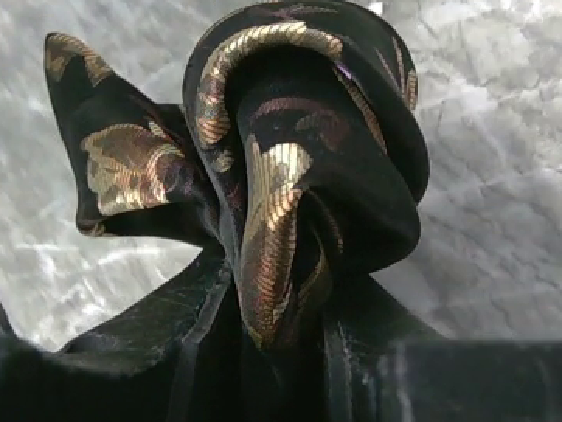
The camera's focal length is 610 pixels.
Guess how far the spot at <202, 294> is from the lens. Report lengths in inches. Answer in JSON.
=> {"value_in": 3.9}
Assess if the spot at <499, 95> is at a larger distance from the camera than the spot at <472, 405>. Answer in JSON.
=> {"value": true}
Please give distance of the spot at <236, 171> from the spot at <432, 314>. Report lengths in inches. Answer in JSON.
=> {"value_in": 4.8}
Checking: how far is the spot at <38, 227> from my camera right now in inches? Answer in JSON.
=> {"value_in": 12.2}
When you look at this photo, can you tell me which of the two, the spot at <205, 132> or the spot at <432, 314>, is positioned farther away from the camera that took it? Answer in JSON.
=> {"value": "spot at <432, 314>"}
Is the spot at <236, 171> in excess of 3 in from the lens? Answer in JSON.
=> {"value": true}
